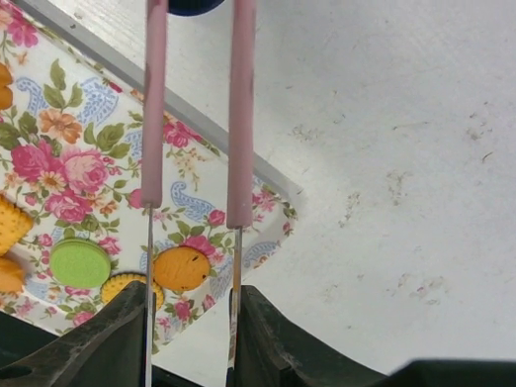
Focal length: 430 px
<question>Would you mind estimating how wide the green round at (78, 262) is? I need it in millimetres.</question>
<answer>~44 millimetres</answer>
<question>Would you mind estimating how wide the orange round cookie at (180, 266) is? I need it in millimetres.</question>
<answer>~42 millimetres</answer>
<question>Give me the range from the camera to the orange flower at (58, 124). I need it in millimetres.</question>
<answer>~253 millimetres</answer>
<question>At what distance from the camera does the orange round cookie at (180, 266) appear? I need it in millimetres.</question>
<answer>~314 millimetres</answer>
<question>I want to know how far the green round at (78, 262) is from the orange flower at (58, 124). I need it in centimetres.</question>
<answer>~10 centimetres</answer>
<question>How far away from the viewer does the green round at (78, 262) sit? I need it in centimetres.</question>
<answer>~31 centimetres</answer>
